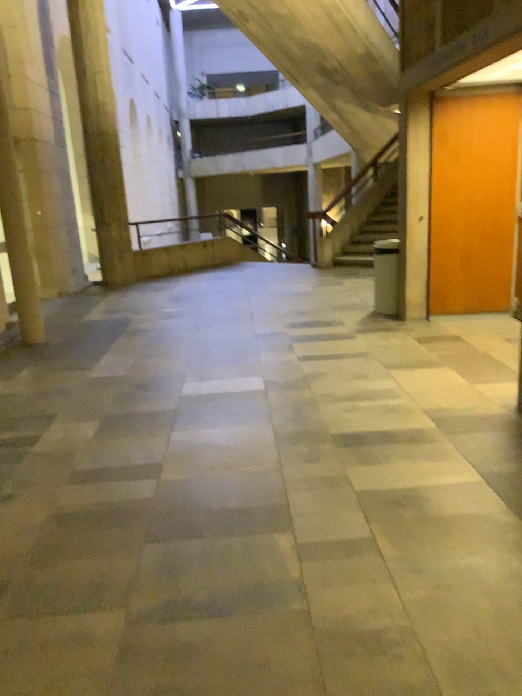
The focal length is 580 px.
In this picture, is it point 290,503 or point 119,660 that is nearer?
point 119,660

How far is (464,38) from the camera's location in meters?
3.79

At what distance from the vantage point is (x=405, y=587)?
1959 millimetres

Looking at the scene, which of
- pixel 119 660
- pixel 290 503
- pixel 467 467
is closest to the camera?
pixel 119 660

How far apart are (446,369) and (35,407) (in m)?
2.91

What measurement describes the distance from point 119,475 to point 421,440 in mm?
1578

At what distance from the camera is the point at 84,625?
1.86 metres

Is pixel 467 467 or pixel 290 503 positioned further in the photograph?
pixel 467 467

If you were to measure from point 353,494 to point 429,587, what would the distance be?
652 mm

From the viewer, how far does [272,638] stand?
177cm

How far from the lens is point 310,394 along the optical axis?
12.6ft

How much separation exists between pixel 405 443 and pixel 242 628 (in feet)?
5.02

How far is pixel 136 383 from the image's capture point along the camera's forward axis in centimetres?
430

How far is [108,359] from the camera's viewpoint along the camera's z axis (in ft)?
16.3

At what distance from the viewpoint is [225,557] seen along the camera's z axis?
218 centimetres

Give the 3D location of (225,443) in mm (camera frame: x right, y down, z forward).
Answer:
(-188, 565, 3176)

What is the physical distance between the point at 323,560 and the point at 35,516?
4.25 ft

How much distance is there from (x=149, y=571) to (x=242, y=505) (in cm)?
54

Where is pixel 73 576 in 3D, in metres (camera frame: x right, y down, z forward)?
(-0.68, 0.86, 2.12)

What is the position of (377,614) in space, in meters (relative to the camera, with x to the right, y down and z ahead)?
(0.38, 0.87, 1.84)

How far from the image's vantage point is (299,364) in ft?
14.7

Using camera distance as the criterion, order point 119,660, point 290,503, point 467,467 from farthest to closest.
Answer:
point 467,467 > point 290,503 > point 119,660
